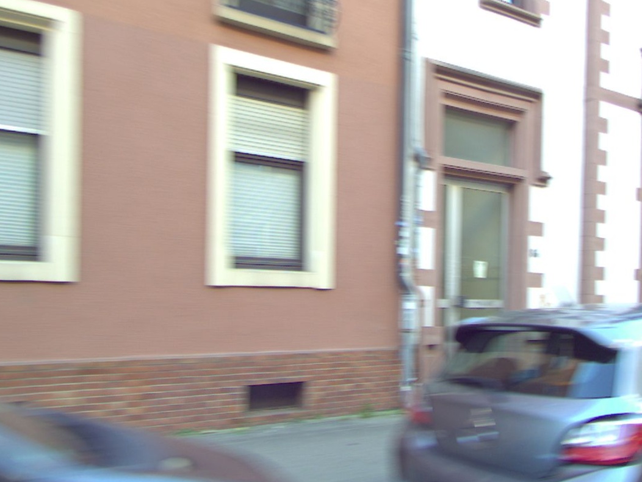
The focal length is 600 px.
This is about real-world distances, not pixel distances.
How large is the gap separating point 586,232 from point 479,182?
1946 millimetres

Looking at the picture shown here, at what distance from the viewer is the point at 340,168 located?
6739mm

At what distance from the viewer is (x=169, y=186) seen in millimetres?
5719

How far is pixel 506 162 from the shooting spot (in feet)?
27.7

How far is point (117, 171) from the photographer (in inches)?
216

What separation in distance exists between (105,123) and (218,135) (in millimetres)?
1081

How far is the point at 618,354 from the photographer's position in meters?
2.69

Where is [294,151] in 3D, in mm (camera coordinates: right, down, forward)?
(-295, -947, 6761)

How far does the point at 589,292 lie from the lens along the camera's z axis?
881 centimetres

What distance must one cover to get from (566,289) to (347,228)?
394cm

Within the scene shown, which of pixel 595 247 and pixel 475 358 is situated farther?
pixel 595 247

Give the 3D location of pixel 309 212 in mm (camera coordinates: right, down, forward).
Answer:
(-131, -291, 6575)

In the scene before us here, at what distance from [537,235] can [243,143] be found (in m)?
4.50

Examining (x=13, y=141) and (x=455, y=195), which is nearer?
(x=13, y=141)

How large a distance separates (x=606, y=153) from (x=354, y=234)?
469cm

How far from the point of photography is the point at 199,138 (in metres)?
5.90

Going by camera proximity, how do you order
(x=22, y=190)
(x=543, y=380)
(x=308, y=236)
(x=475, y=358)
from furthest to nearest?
(x=308, y=236)
(x=22, y=190)
(x=475, y=358)
(x=543, y=380)

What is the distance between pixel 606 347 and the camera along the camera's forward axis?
2768 mm

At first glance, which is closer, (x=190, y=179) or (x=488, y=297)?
(x=190, y=179)

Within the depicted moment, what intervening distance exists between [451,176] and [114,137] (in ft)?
14.2

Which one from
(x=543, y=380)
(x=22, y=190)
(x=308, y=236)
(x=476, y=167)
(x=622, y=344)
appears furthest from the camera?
(x=476, y=167)

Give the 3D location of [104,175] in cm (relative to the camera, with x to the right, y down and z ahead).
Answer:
(-195, -56, 543)

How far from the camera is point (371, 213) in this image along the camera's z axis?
22.8 ft
